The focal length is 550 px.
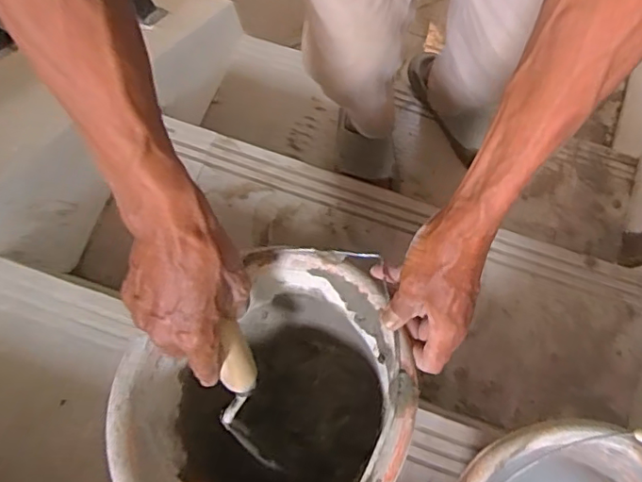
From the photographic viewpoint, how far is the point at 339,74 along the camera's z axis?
23.63 inches

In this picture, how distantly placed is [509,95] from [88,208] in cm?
64.6

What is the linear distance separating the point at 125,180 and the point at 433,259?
0.21 meters

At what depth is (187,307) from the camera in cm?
40.1

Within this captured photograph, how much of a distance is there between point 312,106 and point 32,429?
0.69 m

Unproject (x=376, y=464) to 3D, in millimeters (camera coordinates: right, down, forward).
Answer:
(44, 164, 417)

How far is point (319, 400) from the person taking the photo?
0.60m

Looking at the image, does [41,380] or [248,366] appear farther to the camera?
[41,380]

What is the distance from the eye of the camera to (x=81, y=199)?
2.564ft

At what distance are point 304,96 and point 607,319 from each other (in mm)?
681

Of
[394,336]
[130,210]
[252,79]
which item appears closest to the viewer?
[130,210]

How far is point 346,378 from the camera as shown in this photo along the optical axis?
0.61 meters

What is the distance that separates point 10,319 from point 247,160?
1.253 feet

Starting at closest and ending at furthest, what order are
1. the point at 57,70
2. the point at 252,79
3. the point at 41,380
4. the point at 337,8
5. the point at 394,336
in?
the point at 57,70, the point at 394,336, the point at 337,8, the point at 41,380, the point at 252,79

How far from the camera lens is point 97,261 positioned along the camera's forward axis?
33.96 inches

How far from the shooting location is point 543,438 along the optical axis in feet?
1.45

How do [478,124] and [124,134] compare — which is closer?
[124,134]

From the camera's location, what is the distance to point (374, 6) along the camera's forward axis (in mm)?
529

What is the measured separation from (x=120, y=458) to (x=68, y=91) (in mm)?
294

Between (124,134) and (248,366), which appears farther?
(248,366)

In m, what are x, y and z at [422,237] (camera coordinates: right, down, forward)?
(0.075, -0.003, 0.394)

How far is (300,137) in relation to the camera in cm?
107.9

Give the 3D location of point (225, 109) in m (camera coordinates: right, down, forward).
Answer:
(-0.181, -0.260, 1.098)
